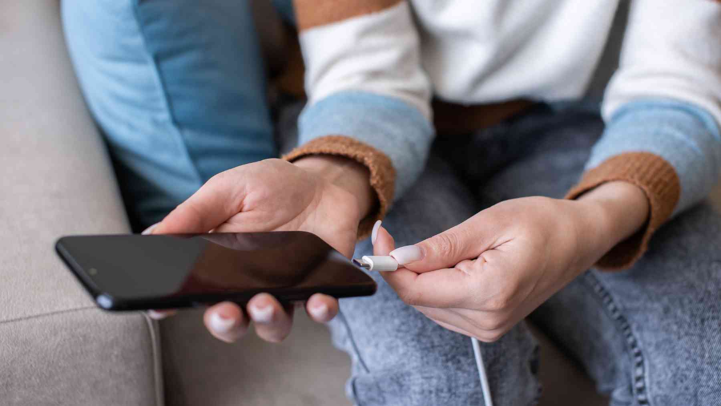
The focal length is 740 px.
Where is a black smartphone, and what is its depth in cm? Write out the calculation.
Position in the image: (209, 268)
Edges: (66, 264), (373, 281)
Size in the image = √((373 - 66)² + (281 - 264)²) = 307 px
Real size ≈ 15.2 cm
Depth = focal length × real size / size in the image = 740 × 15.2 / 307 = 36.6 cm
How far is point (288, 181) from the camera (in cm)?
42.8
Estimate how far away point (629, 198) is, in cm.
50.8
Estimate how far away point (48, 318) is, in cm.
42.3
